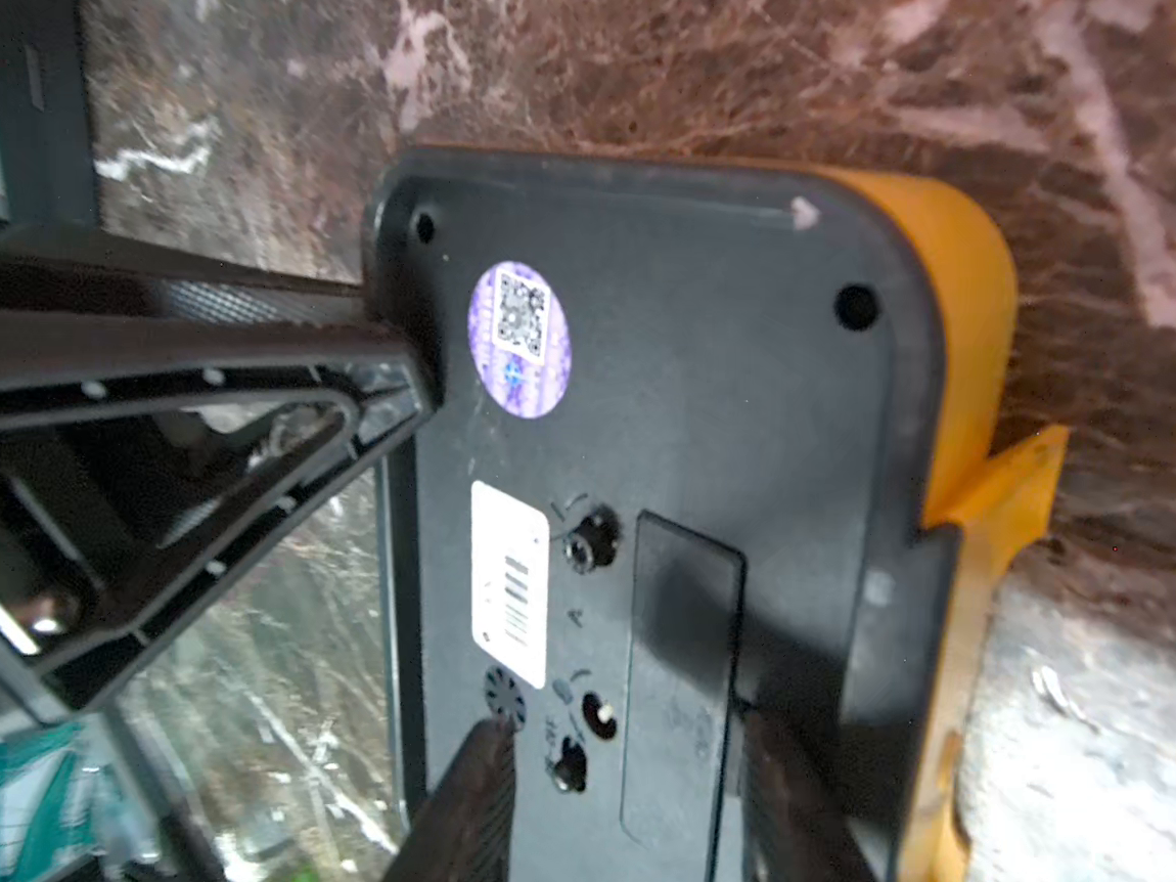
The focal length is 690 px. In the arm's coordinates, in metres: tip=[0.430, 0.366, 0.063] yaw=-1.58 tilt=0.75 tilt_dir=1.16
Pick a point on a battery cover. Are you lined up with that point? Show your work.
Battery cover: pixel (685, 657)
Spot straight below the gripper: (665, 712)
Offset right in the image: about 0.004 m
Offset up in the image: about 0.010 m
Image right, in the arm's axes = (cos(yaw), sin(yaw)) = (cos(-1.58), sin(-1.58)) = (-0.009, -1.000)
Image up, in the arm's axes = (-sin(yaw), cos(yaw)) = (1.000, -0.009)
Move = offset right * image right + offset up * image up = 0.004 * (-0.009, -1.000) + 0.010 * (1.000, -0.009) = (0.010, -0.004) m
Target = tip + move = (0.430, 0.366) + (0.010, -0.004) = (0.440, 0.362) m
Length of the move = sqrt(0.010^2 + (-0.004)^2) = 0.011 m
Lined up (within 0.02 m)? 0.011 < 0.02, so yes
